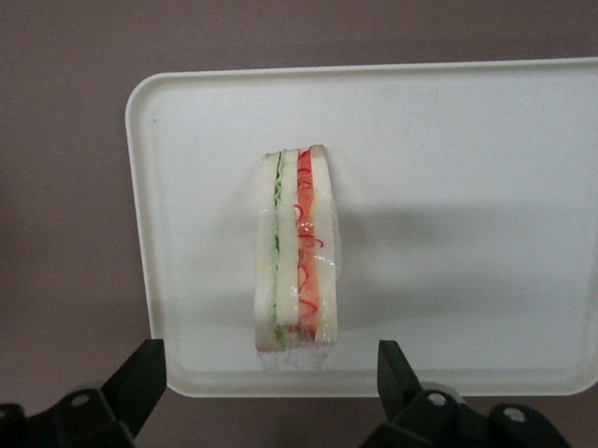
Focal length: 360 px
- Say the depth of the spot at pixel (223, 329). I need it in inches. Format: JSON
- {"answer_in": 12.3}
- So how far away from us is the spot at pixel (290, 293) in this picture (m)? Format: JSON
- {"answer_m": 0.199}
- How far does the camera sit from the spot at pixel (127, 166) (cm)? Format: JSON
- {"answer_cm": 28.9}
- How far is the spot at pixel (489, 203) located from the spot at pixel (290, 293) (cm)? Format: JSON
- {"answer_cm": 18.1}
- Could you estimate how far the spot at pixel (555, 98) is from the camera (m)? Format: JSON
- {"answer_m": 0.263}
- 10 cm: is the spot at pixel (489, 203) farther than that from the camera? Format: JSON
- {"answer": true}
